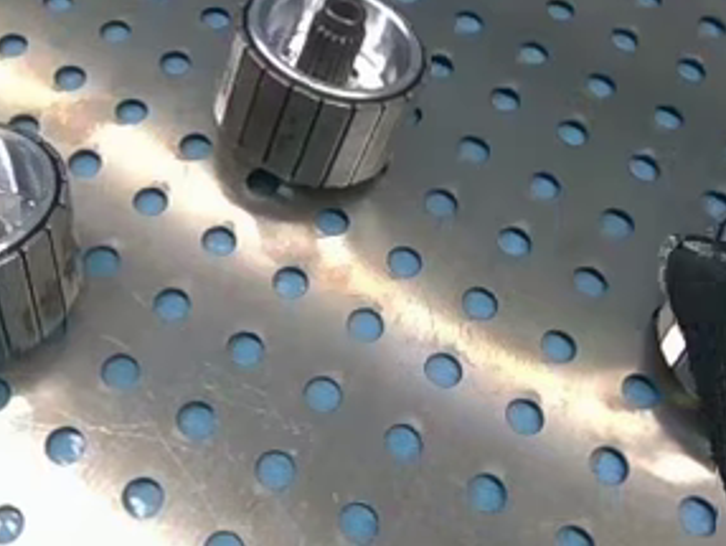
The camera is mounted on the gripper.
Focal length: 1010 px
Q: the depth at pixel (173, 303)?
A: 18.1 cm.
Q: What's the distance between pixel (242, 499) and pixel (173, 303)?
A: 3.7 cm.
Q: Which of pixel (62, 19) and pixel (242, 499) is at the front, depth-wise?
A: Pixel (242, 499).
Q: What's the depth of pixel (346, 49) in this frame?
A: 18.1 cm.
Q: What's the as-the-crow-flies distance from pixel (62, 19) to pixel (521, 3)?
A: 10.5 cm.
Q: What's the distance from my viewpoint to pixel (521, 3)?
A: 23.4 cm.
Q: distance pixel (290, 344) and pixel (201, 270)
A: 2.1 cm.
